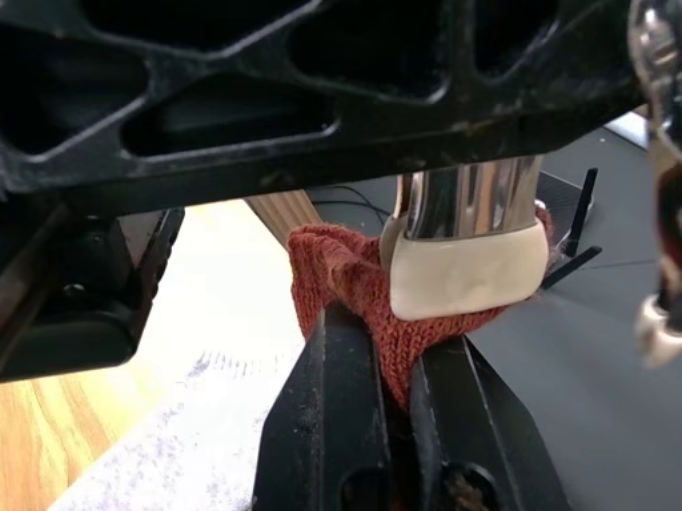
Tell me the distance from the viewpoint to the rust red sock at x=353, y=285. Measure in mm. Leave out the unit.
76

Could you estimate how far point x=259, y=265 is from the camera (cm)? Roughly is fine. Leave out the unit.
33

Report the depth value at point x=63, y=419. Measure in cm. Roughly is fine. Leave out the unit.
31

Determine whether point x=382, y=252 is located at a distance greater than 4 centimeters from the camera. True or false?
true

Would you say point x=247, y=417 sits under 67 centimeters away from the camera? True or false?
true

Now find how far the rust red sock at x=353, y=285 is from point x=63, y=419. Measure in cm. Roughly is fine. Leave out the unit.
30

